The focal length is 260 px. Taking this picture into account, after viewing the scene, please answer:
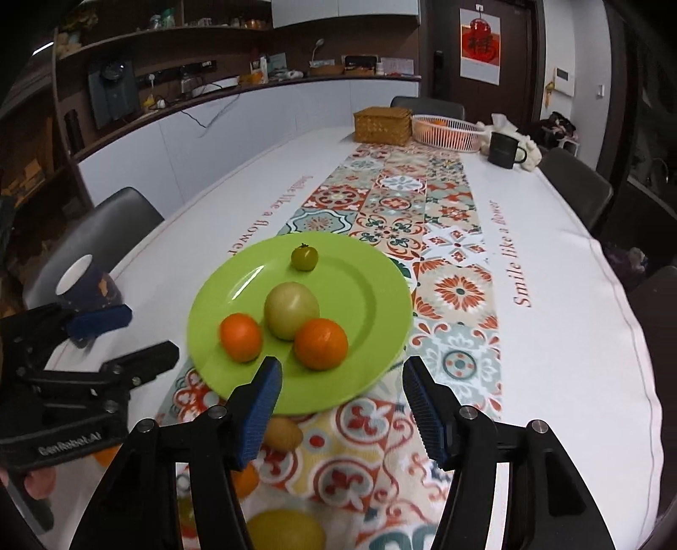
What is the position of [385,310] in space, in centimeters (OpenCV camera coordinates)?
(3.8, 1.7, 23.3)

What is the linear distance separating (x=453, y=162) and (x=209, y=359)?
0.675 m

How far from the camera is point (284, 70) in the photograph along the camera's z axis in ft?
4.982

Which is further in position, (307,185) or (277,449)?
(307,185)

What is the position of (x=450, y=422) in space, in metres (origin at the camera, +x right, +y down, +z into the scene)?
(0.035, 0.043, 0.072)

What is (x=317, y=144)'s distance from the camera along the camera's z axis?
2.334 ft

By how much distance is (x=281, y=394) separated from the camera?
0.591 feet

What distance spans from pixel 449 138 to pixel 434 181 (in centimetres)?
29.4

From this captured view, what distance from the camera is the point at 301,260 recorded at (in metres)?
0.277

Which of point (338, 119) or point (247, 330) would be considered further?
point (338, 119)

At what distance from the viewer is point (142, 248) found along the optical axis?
372 mm

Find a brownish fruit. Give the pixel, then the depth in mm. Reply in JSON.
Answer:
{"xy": [282, 434], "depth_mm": 154}

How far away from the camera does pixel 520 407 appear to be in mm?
170

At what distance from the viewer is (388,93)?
134.1 cm

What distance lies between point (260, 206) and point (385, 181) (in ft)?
0.793

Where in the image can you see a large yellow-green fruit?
(285,531)

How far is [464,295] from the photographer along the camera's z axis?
0.260 m

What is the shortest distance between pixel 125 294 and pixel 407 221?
438 mm

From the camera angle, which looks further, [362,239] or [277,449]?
[362,239]
